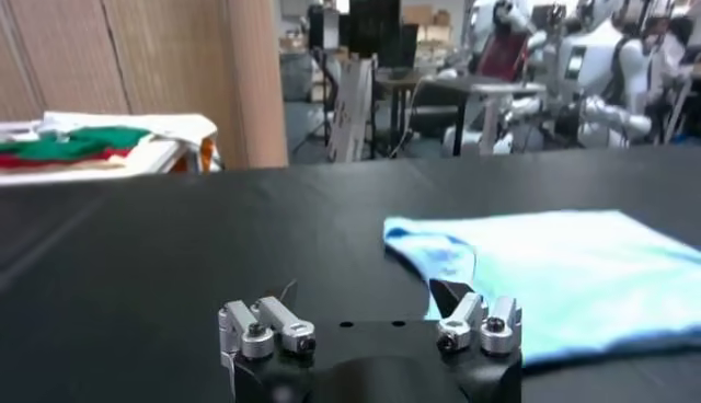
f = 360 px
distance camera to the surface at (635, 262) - 389 mm
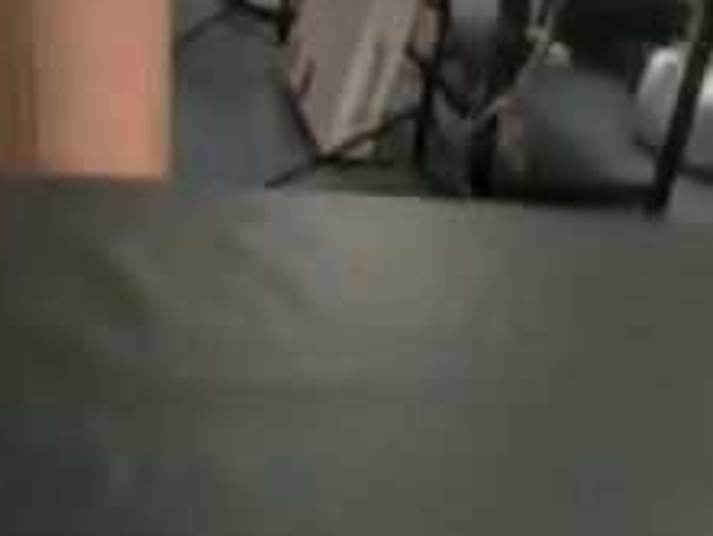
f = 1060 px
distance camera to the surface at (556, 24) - 4001 mm
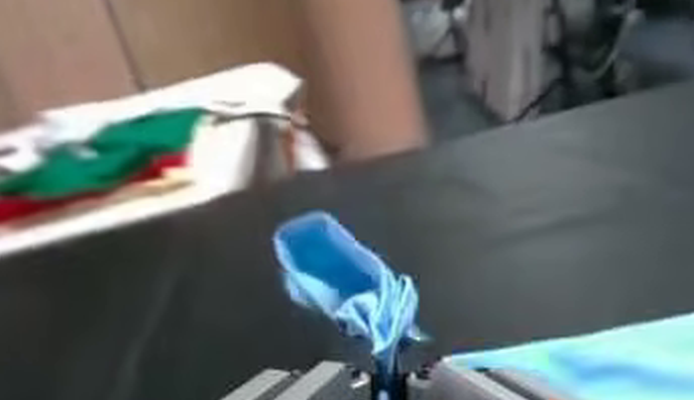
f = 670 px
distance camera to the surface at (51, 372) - 448 mm
